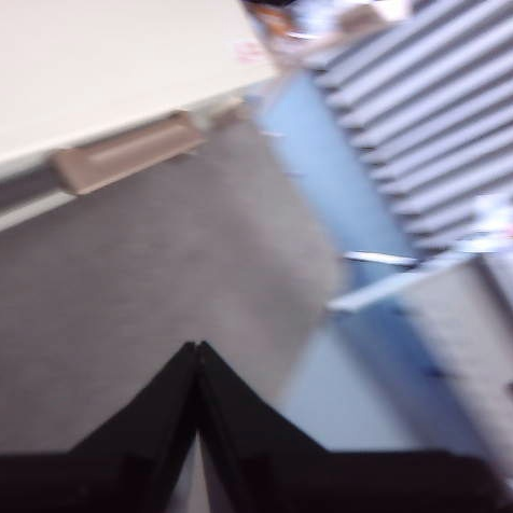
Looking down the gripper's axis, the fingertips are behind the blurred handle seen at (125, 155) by 0.196 m.
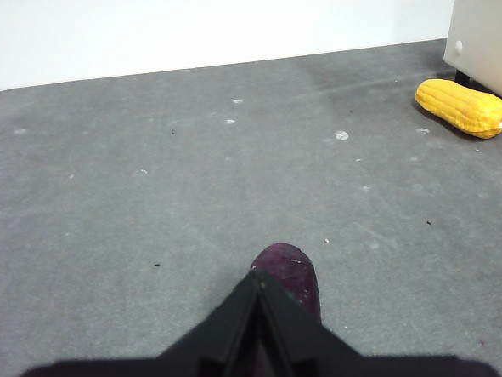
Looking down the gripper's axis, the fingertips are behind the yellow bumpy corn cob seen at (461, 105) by 0.323 m.
